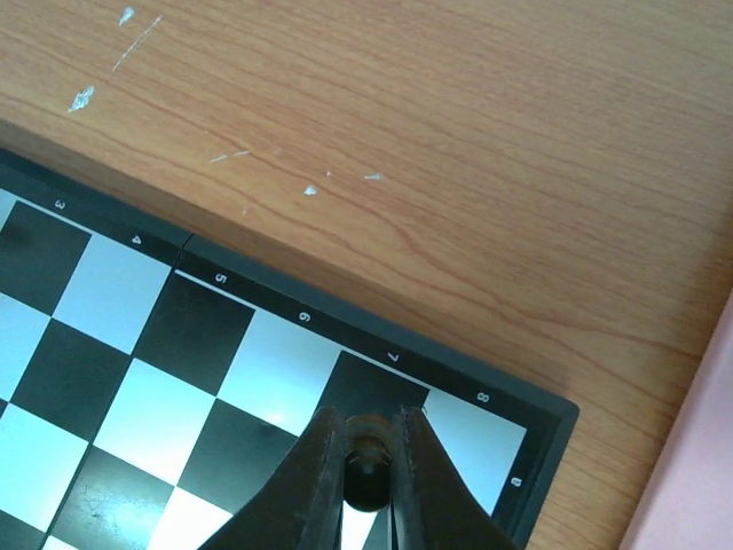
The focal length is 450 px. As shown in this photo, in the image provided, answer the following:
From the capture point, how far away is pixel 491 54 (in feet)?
0.566

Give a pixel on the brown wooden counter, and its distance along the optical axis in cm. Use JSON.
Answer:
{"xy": [538, 150], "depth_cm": 16.7}

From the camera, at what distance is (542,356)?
6.30 inches

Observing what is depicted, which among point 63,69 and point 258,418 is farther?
point 63,69

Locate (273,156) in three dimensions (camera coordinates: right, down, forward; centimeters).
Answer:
(-3.6, -4.5, 17.3)

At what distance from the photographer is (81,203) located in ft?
0.517

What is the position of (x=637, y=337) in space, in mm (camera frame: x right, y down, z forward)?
(96, 23, 159)

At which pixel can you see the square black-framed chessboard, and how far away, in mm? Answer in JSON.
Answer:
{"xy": [285, 308], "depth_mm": 150}

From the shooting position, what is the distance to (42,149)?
7.01 inches

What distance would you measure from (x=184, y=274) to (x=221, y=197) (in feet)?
0.117

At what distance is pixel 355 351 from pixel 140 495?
0.085m

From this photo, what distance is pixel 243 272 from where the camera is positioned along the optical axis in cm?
15.2

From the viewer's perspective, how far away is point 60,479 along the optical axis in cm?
14.8

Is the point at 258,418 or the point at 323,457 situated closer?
the point at 323,457

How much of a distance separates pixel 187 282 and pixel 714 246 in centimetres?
18.7

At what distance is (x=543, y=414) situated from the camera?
5.60 inches

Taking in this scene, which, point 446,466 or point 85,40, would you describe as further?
point 85,40

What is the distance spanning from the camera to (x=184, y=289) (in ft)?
0.499

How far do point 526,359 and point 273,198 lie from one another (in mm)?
110
